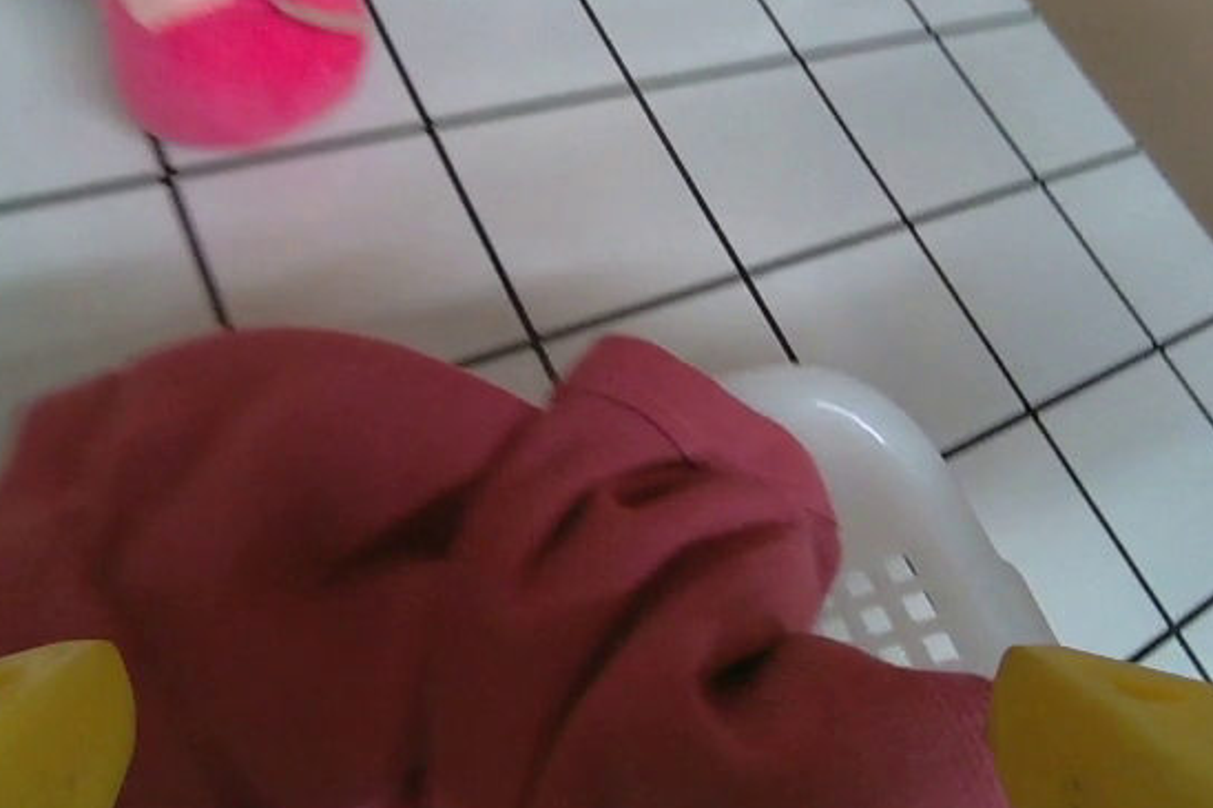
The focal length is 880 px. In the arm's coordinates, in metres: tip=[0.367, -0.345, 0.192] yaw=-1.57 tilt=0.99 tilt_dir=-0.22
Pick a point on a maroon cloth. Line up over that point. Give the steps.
Maroon cloth: at (465, 583)
Going straight down, the gripper lands at: (444, 739)
Gap right in the image ≈ 0.002 m
Gap up in the image ≈ 0.026 m
Image right, in the arm's axes = (cos(yaw), sin(yaw)) = (cos(-1.57), sin(-1.57)) = (0.001, -1.000)
Image up, in the arm's axes = (-sin(yaw), cos(yaw)) = (1.000, 0.001)
Move = gap right × image right + gap up × image up = 0.002 × (0.001, -1.000) + 0.026 × (1.000, 0.001) = (0.026, -0.002) m
Goal = tip + move = (0.367, -0.345) + (0.026, -0.002) = (0.393, -0.347) m
Distance to move = √(0.026² + (-0.002)²) = 0.026 m
Lined up already (within 0.02 m)? 0.026 ≥ 0.02, so no
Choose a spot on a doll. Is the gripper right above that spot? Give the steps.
Doll: at (220, 9)
Going straight down, the gripper lands at: (444, 739)
Gap right in the image ≈ -0.070 m
Gap up in the image ≈ 0.203 m
Image right, in the arm's axes = (cos(yaw), sin(yaw)) = (cos(-1.57), sin(-1.57)) = (0.001, -1.000)
Image up, in the arm's axes = (-sin(yaw), cos(yaw)) = (1.000, 0.001)
Move = gap right × image right + gap up × image up = -0.070 × (0.001, -1.000) + 0.203 × (1.000, 0.001) = (0.203, 0.070) m
Goal = tip + move = (0.367, -0.345) + (0.203, 0.070) = (0.570, -0.275) m
Distance to move = √(0.203² + 0.070²) = 0.215 m
Lined up (within 0.02 m)? 0.215 ≥ 0.02, so no
